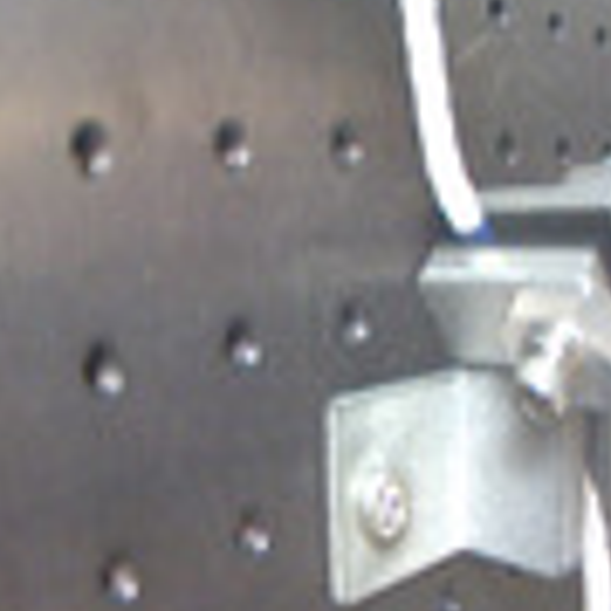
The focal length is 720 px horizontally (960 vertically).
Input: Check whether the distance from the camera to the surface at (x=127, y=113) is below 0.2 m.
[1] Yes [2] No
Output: [1]
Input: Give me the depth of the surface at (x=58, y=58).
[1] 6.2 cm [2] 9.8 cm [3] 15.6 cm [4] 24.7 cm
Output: [2]
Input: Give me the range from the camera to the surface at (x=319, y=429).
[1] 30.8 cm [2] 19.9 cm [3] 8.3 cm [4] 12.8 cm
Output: [4]
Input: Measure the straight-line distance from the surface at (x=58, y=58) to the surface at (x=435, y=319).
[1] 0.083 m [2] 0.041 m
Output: [1]
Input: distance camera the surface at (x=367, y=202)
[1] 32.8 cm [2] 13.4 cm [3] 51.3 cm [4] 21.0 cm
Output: [2]
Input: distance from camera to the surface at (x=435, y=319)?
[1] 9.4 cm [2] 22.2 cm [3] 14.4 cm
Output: [3]
